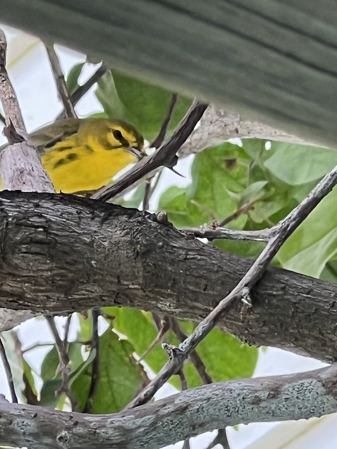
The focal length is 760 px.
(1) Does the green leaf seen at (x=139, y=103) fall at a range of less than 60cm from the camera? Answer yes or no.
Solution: Yes
